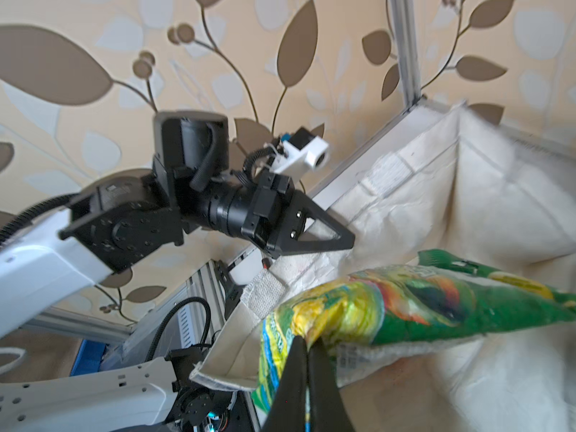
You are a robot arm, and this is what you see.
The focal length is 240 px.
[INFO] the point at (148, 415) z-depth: 14.1 in
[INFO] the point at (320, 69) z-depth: 21.6 in
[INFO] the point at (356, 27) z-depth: 20.8 in
